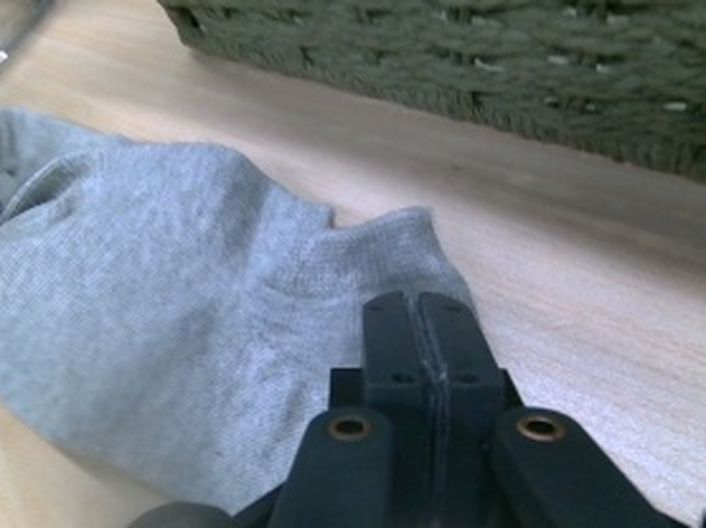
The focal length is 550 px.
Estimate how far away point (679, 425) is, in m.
0.10
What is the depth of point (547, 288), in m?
0.12
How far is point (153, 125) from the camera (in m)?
0.18
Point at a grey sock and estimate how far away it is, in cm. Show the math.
Pixel: (148, 310)
Edges: (115, 464), (214, 146)
Span in the image = sqrt((214 - 115)^2 + (464 - 146)^2) = 333 px
True span ≈ 7.3 cm
Distance from the camera = focal length * true span / span in the image = 550 * 7.3 / 333 = 12.1 cm
